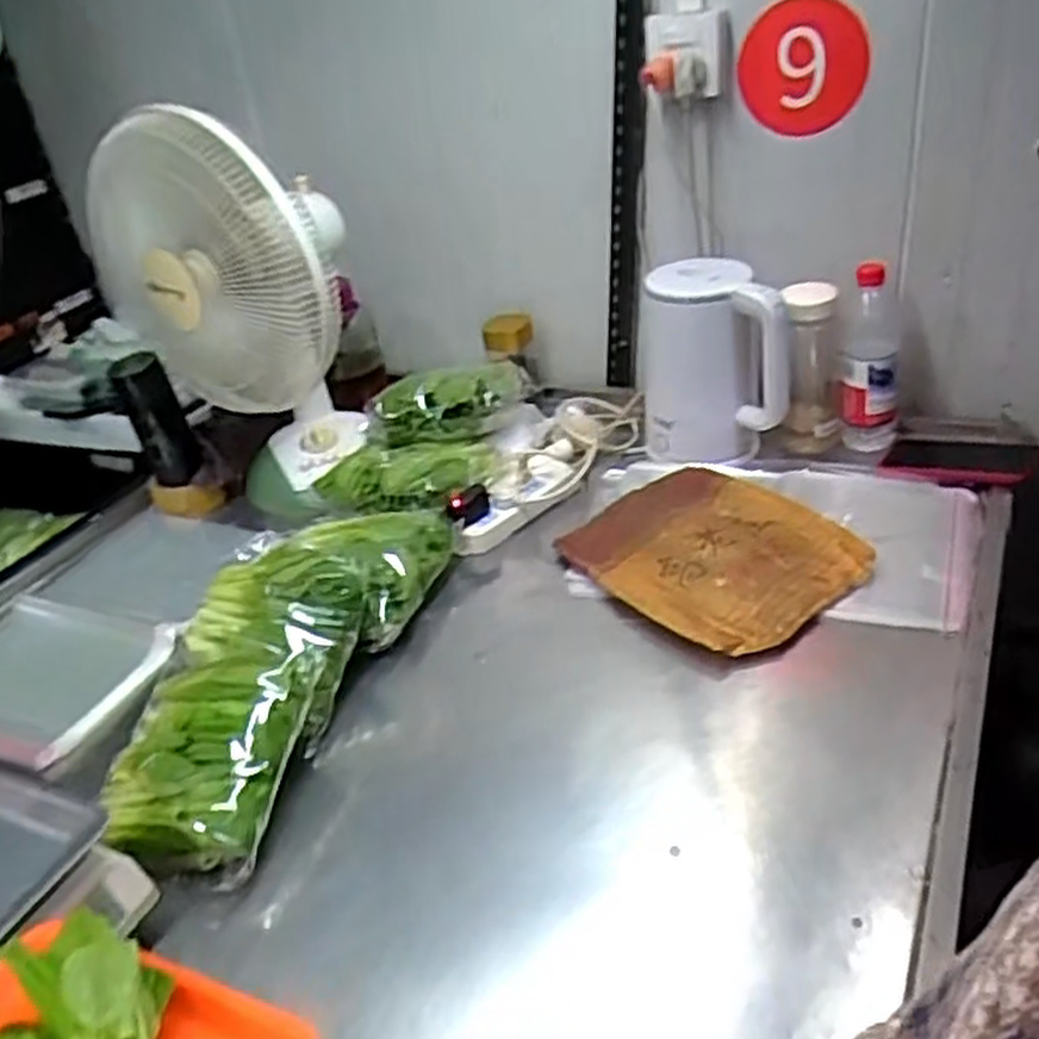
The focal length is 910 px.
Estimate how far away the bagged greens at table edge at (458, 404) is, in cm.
118.4
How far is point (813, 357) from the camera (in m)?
1.064
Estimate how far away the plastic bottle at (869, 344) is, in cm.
109.1
